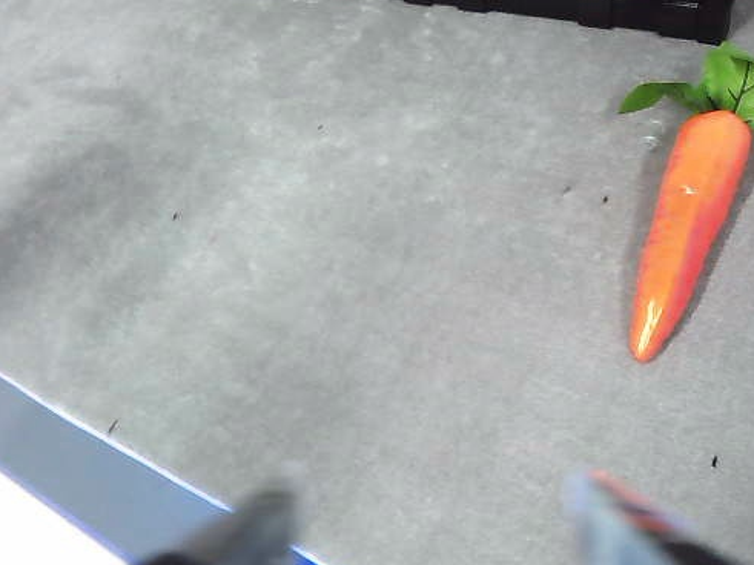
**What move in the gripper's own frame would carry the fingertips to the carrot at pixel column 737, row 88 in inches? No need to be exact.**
6 inches right / 3 inches up / 11 inches forward

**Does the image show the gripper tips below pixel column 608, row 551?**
no

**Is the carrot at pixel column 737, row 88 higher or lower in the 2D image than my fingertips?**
higher

